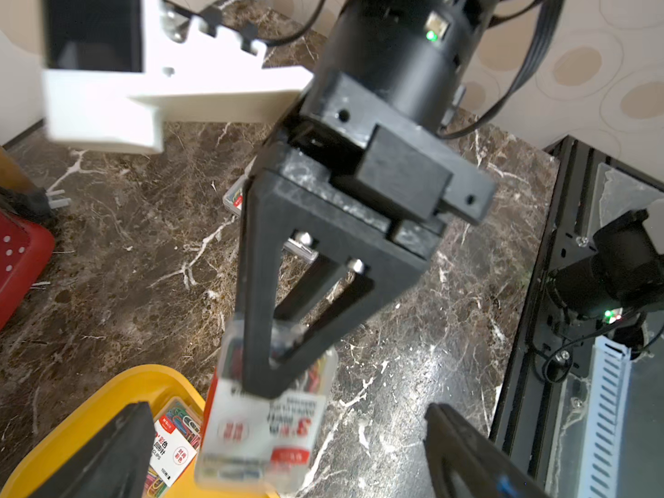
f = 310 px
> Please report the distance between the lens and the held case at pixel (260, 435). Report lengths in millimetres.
Approximately 130 mm
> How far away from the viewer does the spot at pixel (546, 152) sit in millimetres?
Approximately 662 mm
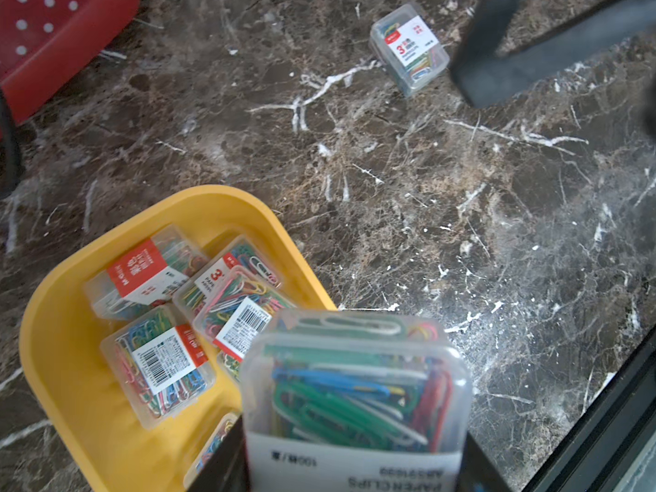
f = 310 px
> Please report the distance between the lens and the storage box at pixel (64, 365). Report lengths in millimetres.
Approximately 200 mm
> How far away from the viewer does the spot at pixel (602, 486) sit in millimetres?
Approximately 274 mm
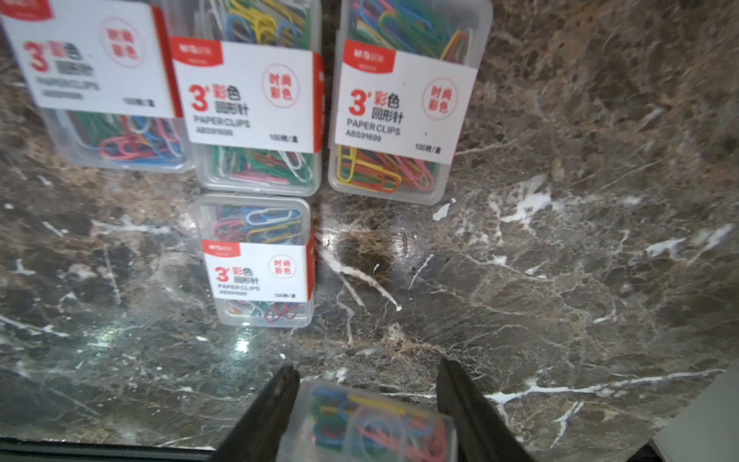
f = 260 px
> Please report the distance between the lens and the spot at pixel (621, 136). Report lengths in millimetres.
Approximately 126 mm
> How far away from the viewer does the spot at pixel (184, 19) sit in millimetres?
Approximately 86 mm
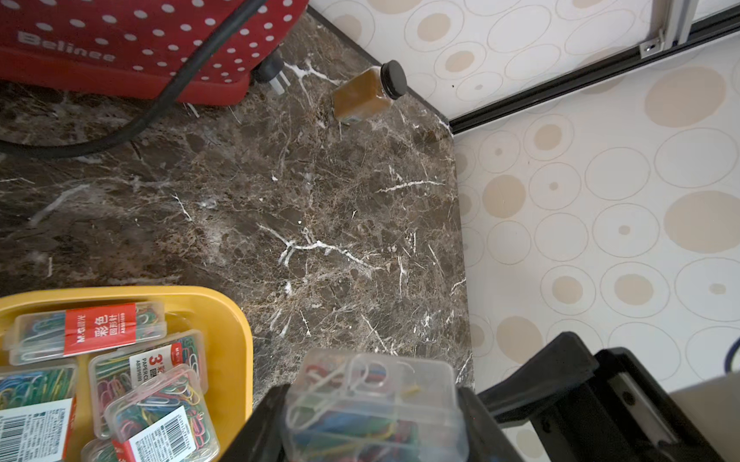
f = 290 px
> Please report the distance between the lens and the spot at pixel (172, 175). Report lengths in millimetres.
Approximately 261 mm
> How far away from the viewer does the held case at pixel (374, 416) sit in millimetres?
Approximately 73 mm
